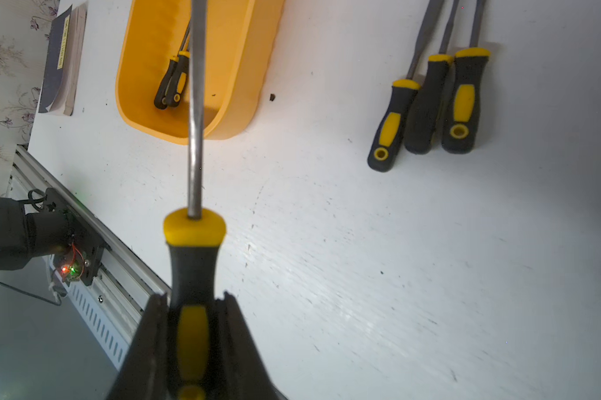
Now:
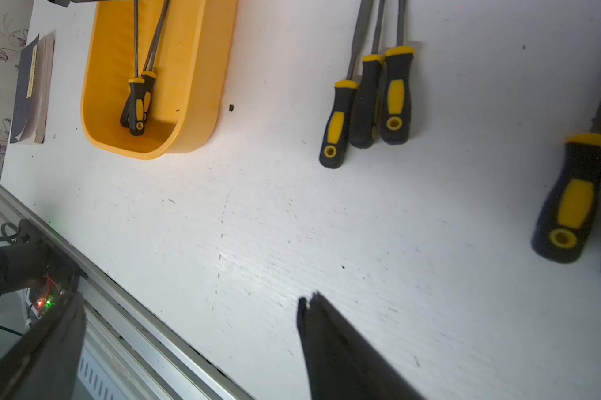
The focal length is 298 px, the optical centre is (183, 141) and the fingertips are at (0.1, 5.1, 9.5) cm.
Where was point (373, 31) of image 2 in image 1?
[443, 28]
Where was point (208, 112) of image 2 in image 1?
[247, 100]
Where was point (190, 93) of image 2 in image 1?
[235, 80]
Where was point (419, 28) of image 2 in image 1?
[498, 27]
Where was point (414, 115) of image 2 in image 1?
[482, 124]
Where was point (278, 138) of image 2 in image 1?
[321, 133]
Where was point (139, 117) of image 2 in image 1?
[173, 98]
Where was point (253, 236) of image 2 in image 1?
[286, 230]
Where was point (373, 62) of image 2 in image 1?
[440, 63]
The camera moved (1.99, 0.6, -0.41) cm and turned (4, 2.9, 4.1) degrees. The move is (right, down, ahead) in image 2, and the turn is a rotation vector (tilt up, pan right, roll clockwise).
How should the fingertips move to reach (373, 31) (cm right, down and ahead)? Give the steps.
Match in image 1: (443, 28)
Lens distortion: small
With the camera's turn undone = (443, 28) rotated by (-4, -2.9, -4.1) degrees = (404, 39)
Disparity in x = 404 - 373 = 31 px
Pixels from centre = 404 - 183 = 221 px
Depth = (focal length * move right - pixels from centre * move ahead) / disparity = (298 * 1.99 - 221 * (-0.41)) / 31 = (593.02 - (-90.61)) / 31 = 683.63 / 31 = 22.1 cm
Right of the camera ~ 14.1 cm
Down from the camera ~ -7.6 cm
Offset = (right, down, depth) - fingertips = (14.1, -7.6, 22.1) - (0.1, 5.1, 9.5) = (14.0, -12.7, 12.6) cm
Would the fingertips close on that exact spot? no
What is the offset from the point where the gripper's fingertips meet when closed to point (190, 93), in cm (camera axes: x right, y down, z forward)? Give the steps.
Match in image 1: (235, 80)
Lens distortion: small
With the camera's turn undone = (235, 80) rotated by (-4, -2.9, -4.1) degrees = (215, 99)
Disparity in x = 215 - 190 = 25 px
Pixels from centre = 215 - 183 = 32 px
Depth = (focal length * move right - pixels from centre * move ahead) / disparity = (298 * 1.99 - 32 * (-0.41)) / 25 = (593.02 - (-13.12)) / 25 = 606.14 / 25 = 24.2 cm
Right of the camera ~ 0.6 cm
Down from the camera ~ -3.6 cm
Offset = (right, down, depth) - fingertips = (0.6, -3.6, 24.2) - (0.1, 5.1, 9.5) = (0.5, -8.7, 14.7) cm
Would the fingertips close on that exact spot? no
